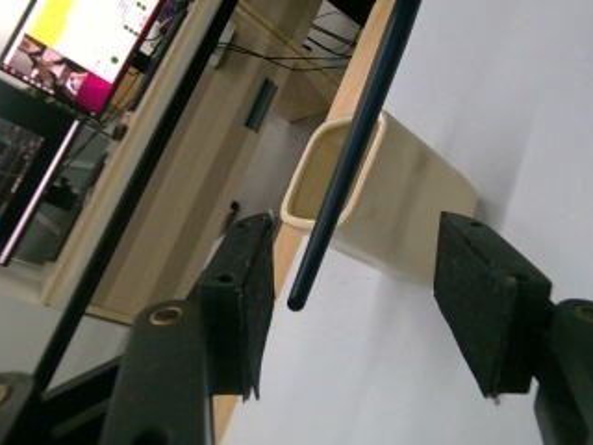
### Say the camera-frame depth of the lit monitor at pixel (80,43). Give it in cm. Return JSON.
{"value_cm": 151.7}

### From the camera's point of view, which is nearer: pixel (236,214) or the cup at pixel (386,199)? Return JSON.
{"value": "cup at pixel (386,199)"}

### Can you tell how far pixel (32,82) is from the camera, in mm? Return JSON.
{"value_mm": 1491}

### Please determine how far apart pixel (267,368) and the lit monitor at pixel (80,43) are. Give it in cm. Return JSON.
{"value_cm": 157.3}

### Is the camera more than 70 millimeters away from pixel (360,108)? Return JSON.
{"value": true}

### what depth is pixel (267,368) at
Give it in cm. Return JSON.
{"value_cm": 40.8}

